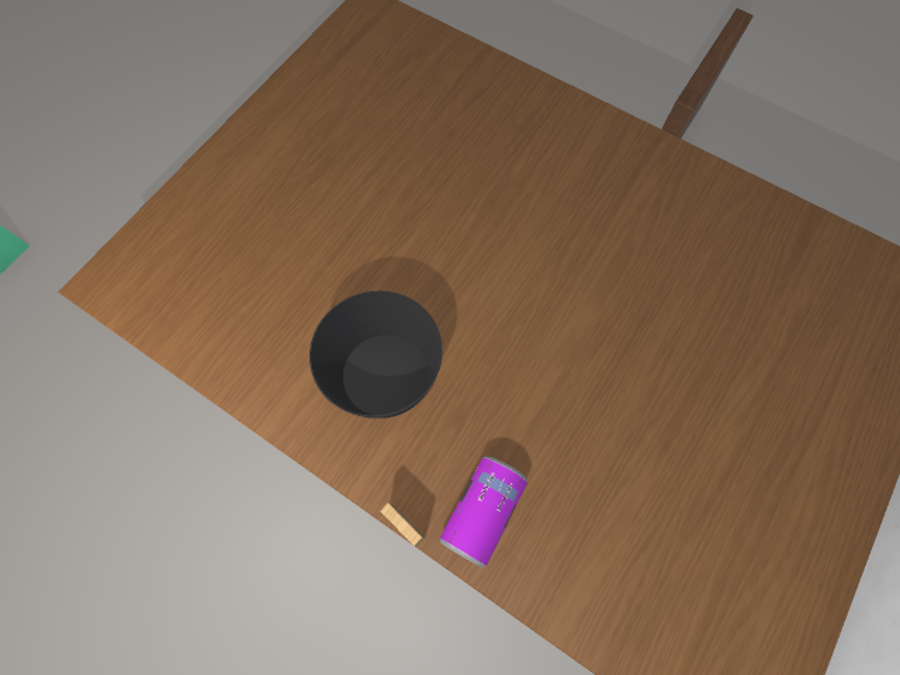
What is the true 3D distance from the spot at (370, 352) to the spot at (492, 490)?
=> 27 centimetres.
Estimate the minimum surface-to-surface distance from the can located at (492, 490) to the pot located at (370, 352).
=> 11 centimetres.
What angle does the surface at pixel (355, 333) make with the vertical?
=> 13°.
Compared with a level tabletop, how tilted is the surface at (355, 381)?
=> 0°.
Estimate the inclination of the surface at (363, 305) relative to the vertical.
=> 10°.
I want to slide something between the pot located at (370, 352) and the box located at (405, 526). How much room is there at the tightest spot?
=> 10 centimetres.
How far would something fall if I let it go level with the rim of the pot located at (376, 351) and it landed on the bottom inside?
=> 10 centimetres.
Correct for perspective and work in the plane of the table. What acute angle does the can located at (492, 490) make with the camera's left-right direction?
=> 61°.
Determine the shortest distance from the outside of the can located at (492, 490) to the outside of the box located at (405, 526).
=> 2 centimetres.
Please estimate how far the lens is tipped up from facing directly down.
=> 20°.
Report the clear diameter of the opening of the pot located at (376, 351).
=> 16 centimetres.
